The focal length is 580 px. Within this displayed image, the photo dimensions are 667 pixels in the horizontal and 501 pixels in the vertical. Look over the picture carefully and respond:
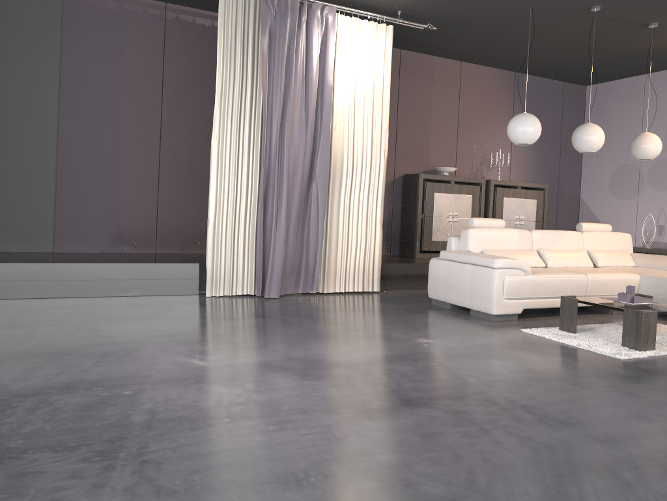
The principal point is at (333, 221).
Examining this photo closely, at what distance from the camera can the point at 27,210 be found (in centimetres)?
572

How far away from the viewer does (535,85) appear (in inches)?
339

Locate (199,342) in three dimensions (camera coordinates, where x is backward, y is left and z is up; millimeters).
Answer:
(-3603, 836, -754)

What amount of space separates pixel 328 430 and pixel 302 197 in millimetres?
3558

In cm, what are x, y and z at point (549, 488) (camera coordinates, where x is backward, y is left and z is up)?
(-188, -70, -87)

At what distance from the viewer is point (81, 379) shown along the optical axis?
109 inches

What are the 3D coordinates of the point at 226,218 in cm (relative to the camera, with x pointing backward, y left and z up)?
(-541, 101, 4)

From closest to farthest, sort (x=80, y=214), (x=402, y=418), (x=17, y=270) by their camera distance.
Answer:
(x=402, y=418)
(x=17, y=270)
(x=80, y=214)

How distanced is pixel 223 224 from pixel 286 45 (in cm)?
179

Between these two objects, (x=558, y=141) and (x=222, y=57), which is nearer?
(x=222, y=57)

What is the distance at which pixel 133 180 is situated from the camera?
242 inches

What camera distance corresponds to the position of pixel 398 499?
1760 millimetres

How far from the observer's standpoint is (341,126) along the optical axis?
19.4 feet

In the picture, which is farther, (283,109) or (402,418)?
(283,109)

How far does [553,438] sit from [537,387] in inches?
28.2

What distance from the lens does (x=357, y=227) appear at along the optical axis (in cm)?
605

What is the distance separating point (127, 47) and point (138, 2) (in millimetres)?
489

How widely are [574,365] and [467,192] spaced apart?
433 centimetres

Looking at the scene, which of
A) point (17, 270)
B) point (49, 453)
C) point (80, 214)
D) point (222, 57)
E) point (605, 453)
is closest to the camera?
point (49, 453)

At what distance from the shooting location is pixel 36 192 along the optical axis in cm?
575

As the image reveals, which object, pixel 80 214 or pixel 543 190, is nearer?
pixel 80 214

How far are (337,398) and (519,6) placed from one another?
185 inches

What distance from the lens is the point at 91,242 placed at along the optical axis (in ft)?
19.6
